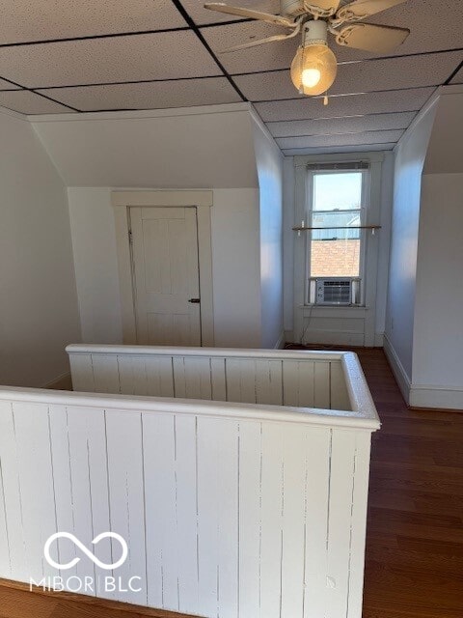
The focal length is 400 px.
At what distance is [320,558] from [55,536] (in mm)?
1122

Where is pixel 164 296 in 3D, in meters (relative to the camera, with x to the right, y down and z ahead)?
(-0.68, -0.12, 4.07)

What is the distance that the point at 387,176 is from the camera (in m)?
4.95

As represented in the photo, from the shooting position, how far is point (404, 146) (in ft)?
13.4

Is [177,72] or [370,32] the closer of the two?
[370,32]

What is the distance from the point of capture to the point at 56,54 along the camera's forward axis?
2094 millimetres

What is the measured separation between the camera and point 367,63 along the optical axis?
7.27 feet

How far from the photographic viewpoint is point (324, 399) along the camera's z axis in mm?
2117

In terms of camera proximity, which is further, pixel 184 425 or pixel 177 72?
pixel 177 72

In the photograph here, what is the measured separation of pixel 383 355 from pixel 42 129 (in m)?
4.40

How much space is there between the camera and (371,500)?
2371 mm

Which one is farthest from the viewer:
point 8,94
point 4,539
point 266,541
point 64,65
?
point 8,94

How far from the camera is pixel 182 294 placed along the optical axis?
13.2 ft

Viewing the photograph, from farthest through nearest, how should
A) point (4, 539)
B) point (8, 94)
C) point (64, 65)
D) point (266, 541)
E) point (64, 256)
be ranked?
point (64, 256), point (8, 94), point (64, 65), point (4, 539), point (266, 541)

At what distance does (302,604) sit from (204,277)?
9.32ft

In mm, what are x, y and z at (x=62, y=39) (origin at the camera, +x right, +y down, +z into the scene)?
(-820, -1306, 1933)

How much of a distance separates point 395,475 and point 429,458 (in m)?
0.37

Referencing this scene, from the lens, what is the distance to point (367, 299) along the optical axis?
530 cm

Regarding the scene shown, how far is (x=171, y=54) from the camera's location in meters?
2.09

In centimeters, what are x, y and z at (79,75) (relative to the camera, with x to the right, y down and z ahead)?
(-90, -139, 238)

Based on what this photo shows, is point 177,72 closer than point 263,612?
No

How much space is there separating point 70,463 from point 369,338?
178 inches

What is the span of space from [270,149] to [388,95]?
1499 mm
